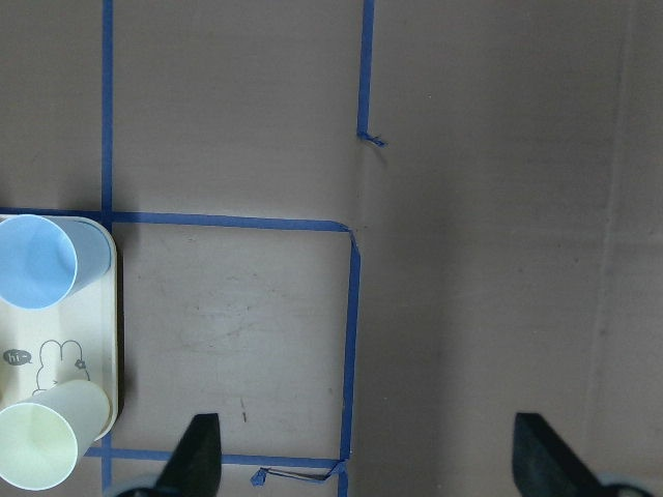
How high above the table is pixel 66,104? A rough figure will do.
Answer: 0 cm.
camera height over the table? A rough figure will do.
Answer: 46 cm.
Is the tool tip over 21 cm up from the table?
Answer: Yes.
